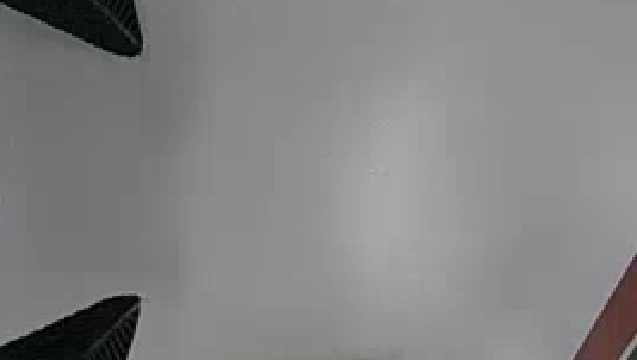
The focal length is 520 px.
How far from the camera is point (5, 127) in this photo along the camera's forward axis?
0.183 m

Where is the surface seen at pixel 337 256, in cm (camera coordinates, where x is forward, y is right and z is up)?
(28.7, 1.1, -4.2)

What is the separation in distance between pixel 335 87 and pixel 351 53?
0.64 inches

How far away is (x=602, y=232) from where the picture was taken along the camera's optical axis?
39.6 cm

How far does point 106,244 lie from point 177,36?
0.095 meters

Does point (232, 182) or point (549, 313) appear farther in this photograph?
point (549, 313)

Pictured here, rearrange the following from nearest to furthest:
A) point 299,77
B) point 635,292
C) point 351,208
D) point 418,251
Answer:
point 299,77, point 351,208, point 418,251, point 635,292

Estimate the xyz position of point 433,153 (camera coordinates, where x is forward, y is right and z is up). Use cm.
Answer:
(27.3, 6.1, 1.4)

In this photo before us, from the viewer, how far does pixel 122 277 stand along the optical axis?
0.237 m

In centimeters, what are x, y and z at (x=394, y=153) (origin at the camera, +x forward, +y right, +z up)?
(26.2, 3.9, 1.3)

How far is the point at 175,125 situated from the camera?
0.677ft

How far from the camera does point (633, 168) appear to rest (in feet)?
1.188

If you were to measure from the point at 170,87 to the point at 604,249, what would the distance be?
37.3cm

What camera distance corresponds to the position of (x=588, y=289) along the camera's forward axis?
0.440 m

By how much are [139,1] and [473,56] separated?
0.502ft

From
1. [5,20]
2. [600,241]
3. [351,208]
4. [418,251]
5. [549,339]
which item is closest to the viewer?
[5,20]

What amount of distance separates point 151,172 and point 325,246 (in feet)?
0.342

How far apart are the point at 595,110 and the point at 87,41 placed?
0.922ft

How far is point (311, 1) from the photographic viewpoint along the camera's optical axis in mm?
200

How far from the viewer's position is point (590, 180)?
34.8 cm

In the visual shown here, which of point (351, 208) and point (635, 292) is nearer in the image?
point (351, 208)

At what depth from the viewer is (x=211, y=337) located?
0.282 meters

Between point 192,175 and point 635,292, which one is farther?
point 635,292
